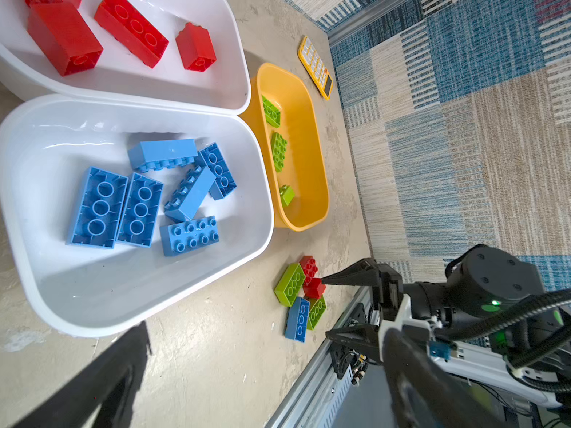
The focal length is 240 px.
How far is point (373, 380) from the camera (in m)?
0.656
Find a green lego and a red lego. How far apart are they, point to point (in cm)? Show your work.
Green lego: pixel (292, 278), depth ≈ 42.4 cm
Red lego: pixel (118, 16), depth ≈ 24.4 cm
Difference across the image ≈ 35.6 cm
Depth difference = 42.4 - 24.4 = 18.0 cm
Straight-line distance = sqrt(difference across the image^2 + depth difference^2) = sqrt(35.6^2 + 18.0^2) = 39.9 cm
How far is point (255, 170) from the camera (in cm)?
33.0
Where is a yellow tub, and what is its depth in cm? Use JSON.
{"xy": [276, 84], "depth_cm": 42.7}
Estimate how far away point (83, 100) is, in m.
0.177
